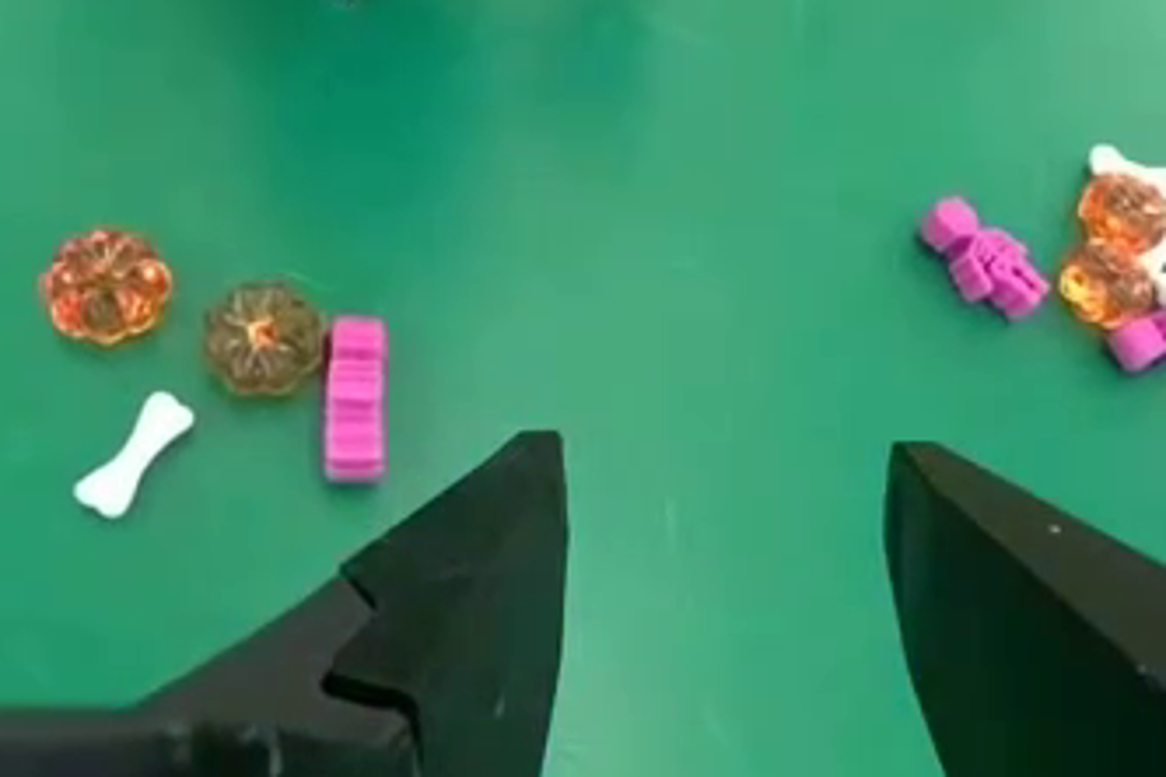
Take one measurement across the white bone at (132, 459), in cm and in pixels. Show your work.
Actual size: about 2.5 cm
Opposite edges: (92, 509), (179, 404)
Size in pixels = sqrt((179 - 92)^2 + (509 - 404)^2) = 136 px
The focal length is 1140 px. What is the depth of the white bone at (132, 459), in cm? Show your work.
Distance from the camera = focal length * actual size / size in pixels = 1140 * 2.5 / 136 = 21.0 cm
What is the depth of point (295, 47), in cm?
27.8
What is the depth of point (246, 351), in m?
0.227
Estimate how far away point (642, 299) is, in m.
0.264
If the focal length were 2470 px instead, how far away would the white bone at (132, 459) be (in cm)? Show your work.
Distance from the camera = focal length * actual size / size in pixels = 2470 * 2.5 / 136 = 45.4 cm
